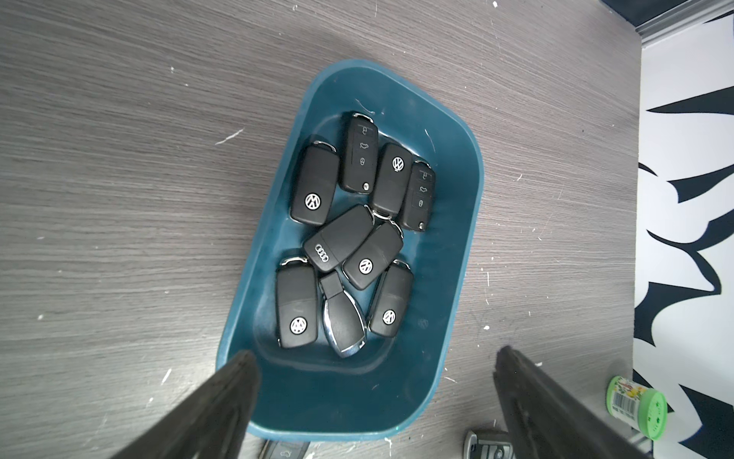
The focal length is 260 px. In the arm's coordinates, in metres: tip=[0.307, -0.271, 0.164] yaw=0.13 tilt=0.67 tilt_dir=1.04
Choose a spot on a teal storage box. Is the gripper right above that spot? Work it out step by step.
Teal storage box: pixel (456, 238)
Going straight down, the gripper lands at: (303, 295)
Error right in the image ≈ 0.129 m
Error up in the image ≈ 0.042 m
Image right, in the arm's axes = (cos(yaw), sin(yaw)) = (cos(0.13), sin(0.13)) = (0.992, 0.130)
Image up, in the arm's axes = (-sin(yaw), cos(yaw)) = (-0.130, 0.992)
Move = error right × image right + error up × image up = 0.129 × (0.992, 0.130) + 0.042 × (-0.130, 0.992) = (0.123, 0.058) m
New position = tip + move = (0.307, -0.271) + (0.123, 0.058) = (0.430, -0.213) m
Distance to move = √(0.123² + 0.058²) = 0.136 m
Lined up (within 0.02 m)? 0.136 ≥ 0.02, so no
